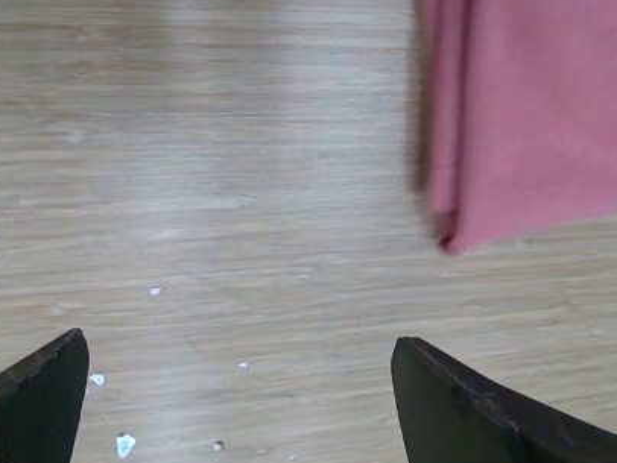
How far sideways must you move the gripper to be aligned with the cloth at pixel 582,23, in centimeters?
I'd say 13.0 centimeters right.
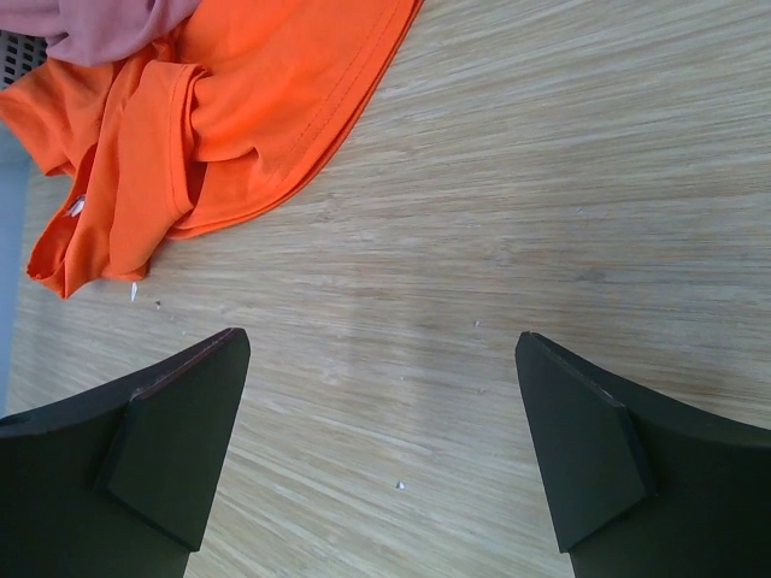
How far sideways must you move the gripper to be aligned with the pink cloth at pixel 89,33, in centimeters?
I'd say 21.7 centimeters left.
